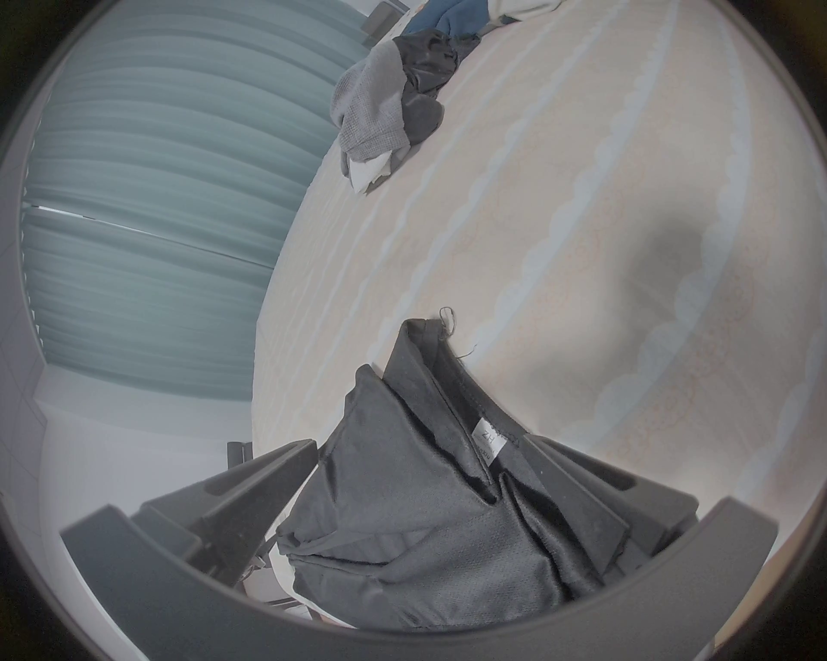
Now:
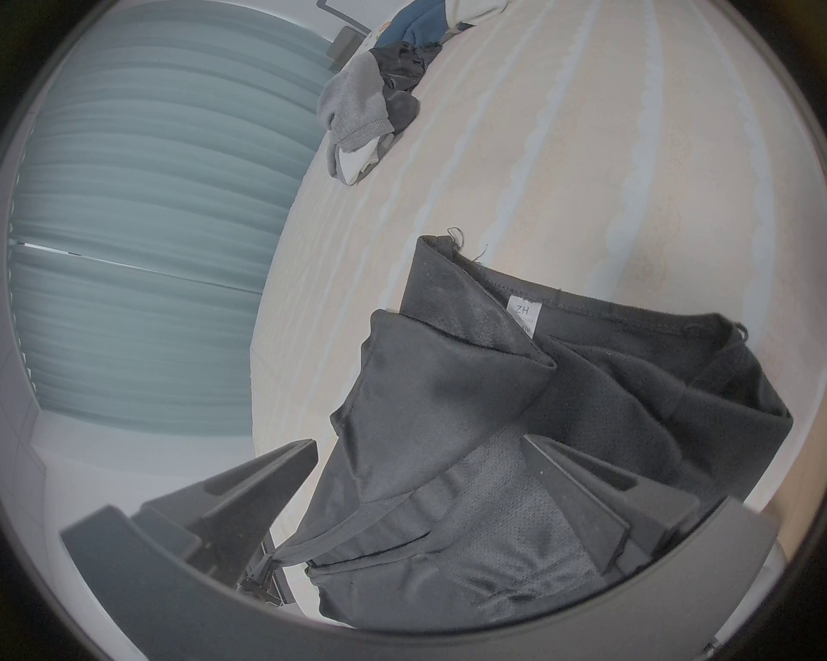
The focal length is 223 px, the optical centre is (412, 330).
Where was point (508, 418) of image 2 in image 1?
[454, 518]
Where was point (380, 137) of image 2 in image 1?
[393, 150]
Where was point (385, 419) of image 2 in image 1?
[360, 469]
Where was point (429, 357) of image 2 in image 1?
[401, 437]
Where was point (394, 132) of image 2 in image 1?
[411, 143]
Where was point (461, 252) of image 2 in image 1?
[449, 341]
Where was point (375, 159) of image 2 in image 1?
[387, 172]
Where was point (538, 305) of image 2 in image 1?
[503, 439]
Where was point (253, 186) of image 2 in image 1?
[271, 160]
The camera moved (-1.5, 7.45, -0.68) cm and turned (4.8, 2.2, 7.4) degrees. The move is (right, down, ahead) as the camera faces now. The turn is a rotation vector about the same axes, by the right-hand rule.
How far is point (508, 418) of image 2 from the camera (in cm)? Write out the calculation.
In image 1: (454, 518)
Lens distortion: too large to triangulate
Depth by eye ≈ 11.1 cm
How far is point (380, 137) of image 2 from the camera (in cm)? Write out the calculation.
In image 1: (393, 150)
Lens distortion: too large to triangulate
Depth by eye ≈ 24.1 cm
